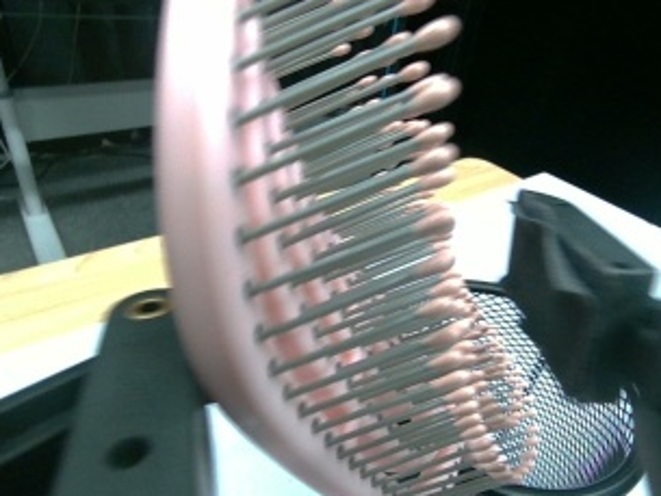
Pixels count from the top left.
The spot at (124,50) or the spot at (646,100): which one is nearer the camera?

the spot at (646,100)

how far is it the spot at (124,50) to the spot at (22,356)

about 57.0 inches

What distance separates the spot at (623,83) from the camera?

about 34.8 inches

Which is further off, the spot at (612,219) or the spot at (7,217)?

the spot at (7,217)

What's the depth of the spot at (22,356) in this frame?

about 10.3 inches

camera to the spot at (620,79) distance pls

about 35.0 inches

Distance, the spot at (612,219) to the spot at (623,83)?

about 23.8 inches

